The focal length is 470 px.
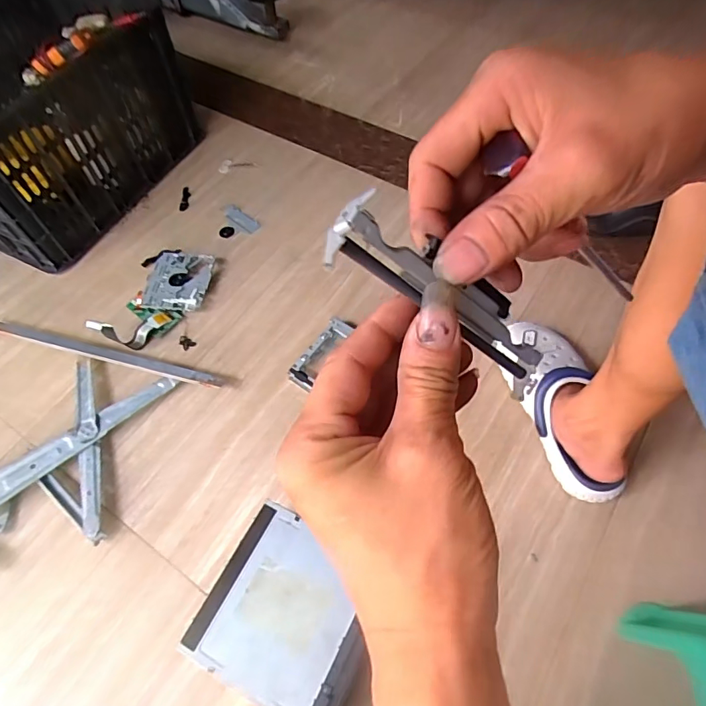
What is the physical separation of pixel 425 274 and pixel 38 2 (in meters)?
1.285

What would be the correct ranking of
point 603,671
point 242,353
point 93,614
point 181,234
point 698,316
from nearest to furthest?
point 698,316, point 603,671, point 93,614, point 242,353, point 181,234

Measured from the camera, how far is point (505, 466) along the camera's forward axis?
2.347 feet

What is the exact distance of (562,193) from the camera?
6.79 inches

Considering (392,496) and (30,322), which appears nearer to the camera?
(392,496)

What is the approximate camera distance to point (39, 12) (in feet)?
3.349

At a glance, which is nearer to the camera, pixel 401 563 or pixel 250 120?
pixel 401 563

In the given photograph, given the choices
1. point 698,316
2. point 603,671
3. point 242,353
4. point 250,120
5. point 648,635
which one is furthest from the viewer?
point 250,120

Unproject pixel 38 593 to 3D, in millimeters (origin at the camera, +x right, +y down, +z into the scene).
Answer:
(-441, 337, 666)

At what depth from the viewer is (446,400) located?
18.2cm

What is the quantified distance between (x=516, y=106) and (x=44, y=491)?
799 mm

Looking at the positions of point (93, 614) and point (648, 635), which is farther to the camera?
point (93, 614)

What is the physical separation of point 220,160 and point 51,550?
82.8cm

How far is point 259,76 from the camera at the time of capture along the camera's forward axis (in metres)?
1.412

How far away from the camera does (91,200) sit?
932mm

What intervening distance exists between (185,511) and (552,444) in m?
0.544

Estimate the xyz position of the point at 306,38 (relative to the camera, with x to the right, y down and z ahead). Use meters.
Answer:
(-0.130, -0.874, 1.317)

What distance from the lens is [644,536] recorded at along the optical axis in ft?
2.144

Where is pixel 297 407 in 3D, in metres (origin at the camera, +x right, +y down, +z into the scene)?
(-0.093, 0.092, 0.802)

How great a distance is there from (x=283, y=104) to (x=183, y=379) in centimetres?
75.3

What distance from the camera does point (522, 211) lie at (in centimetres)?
17.7

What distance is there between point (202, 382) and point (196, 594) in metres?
0.310

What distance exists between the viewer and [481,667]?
0.150 metres
